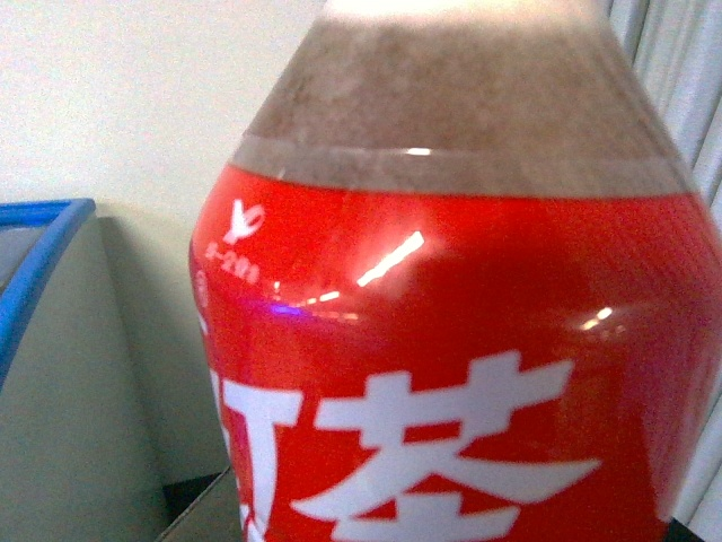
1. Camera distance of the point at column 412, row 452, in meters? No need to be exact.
Estimated at 0.11 meters.
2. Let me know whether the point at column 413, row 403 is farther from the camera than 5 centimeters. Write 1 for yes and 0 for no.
1
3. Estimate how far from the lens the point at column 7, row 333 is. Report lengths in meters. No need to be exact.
Maybe 0.40 meters.
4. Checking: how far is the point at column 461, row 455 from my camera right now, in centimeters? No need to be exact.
Roughly 12 centimeters from the viewpoint.
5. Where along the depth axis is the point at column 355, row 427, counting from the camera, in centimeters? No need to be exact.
Close to 12 centimeters.
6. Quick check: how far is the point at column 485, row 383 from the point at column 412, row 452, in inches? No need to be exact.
Close to 1 inch.
